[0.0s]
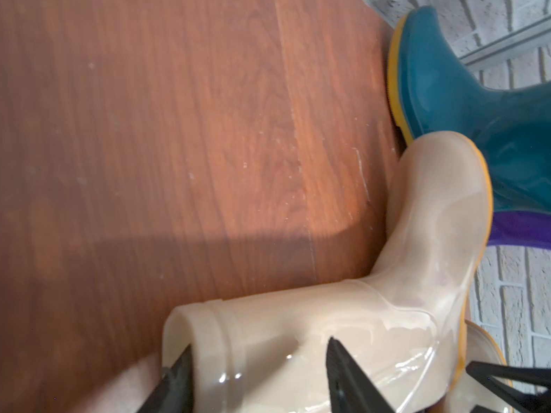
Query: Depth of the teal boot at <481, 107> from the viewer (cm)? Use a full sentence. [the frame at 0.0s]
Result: Relative to the camera, the teal boot at <481, 107> sits at a depth of 27 centimetres.
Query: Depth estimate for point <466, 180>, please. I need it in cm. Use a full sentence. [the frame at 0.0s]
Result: Looking through the camera, point <466, 180> is about 20 centimetres away.
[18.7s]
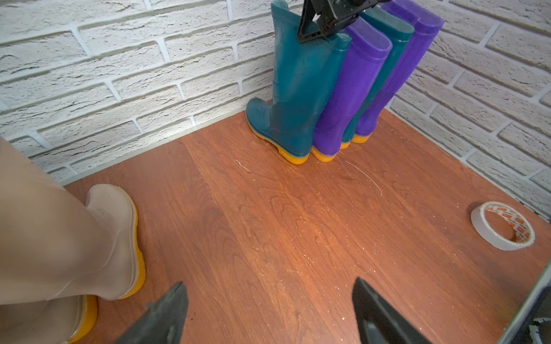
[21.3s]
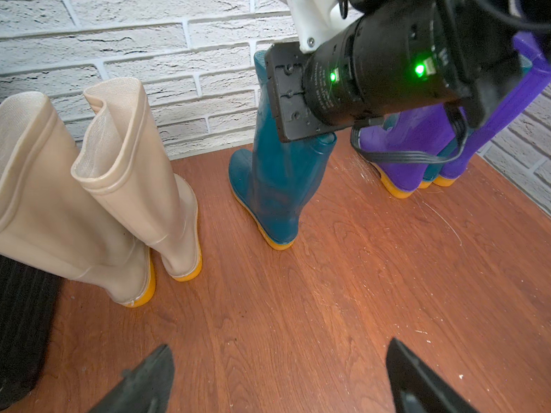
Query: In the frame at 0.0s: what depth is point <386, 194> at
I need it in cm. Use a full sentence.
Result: From where the picture was taken, point <386, 194> is about 28 centimetres away.
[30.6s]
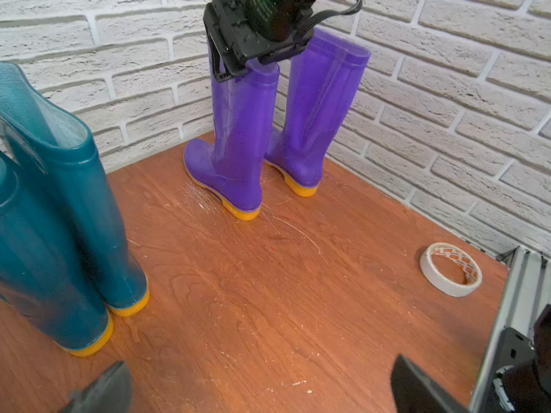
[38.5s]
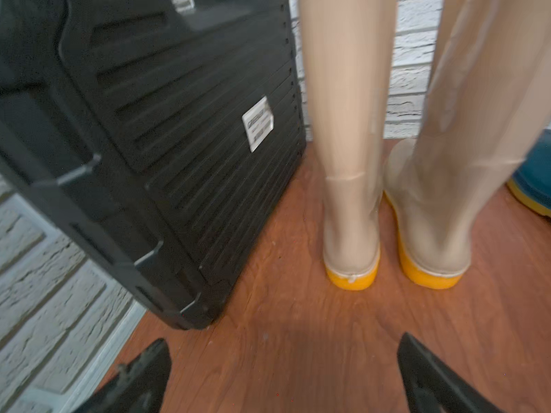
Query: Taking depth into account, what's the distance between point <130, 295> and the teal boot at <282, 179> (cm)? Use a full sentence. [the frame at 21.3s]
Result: Point <130, 295> and the teal boot at <282, 179> are 28 centimetres apart.
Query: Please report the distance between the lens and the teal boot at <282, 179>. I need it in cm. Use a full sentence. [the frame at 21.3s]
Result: In camera coordinates, the teal boot at <282, 179> has a depth of 32 centimetres.
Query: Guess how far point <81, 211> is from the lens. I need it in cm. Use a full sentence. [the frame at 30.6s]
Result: Along the camera's viewing axis, point <81, 211> is 22 centimetres out.
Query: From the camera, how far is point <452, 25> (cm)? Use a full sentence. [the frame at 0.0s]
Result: From the look of it, point <452, 25> is 45 centimetres from the camera.
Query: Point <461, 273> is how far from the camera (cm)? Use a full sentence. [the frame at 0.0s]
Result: Point <461, 273> lies at roughly 20 centimetres from the camera.
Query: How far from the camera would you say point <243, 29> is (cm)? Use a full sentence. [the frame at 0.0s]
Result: The picture puts point <243, 29> at a depth of 15 centimetres.
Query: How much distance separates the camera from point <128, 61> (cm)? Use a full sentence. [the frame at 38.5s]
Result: Along the camera's viewing axis, point <128, 61> is 14 centimetres out.
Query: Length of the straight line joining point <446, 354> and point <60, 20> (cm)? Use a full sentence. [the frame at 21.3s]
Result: Between point <446, 354> and point <60, 20>, the distance is 80 centimetres.
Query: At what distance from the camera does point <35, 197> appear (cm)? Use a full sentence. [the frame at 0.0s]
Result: The picture puts point <35, 197> at a depth of 8 centimetres.
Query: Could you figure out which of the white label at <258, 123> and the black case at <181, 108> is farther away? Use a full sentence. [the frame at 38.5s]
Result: Given the white label at <258, 123> and the black case at <181, 108>, the farther one from the lens is the white label.
